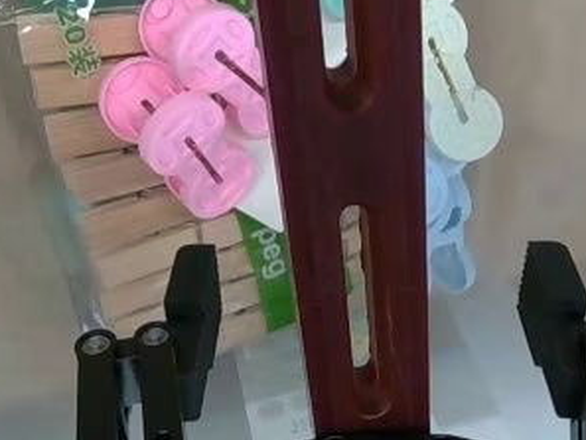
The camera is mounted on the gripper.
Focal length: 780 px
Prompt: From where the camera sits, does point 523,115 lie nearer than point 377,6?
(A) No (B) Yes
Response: A

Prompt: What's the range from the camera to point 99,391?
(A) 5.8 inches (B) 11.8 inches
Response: A

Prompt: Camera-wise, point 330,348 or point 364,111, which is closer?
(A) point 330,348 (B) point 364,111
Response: B

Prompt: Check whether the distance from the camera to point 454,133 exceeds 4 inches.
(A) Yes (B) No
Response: A

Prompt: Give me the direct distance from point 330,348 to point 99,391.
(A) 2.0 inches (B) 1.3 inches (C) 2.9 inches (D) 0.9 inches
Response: A

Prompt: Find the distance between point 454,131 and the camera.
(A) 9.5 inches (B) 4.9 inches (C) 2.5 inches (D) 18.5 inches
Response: A

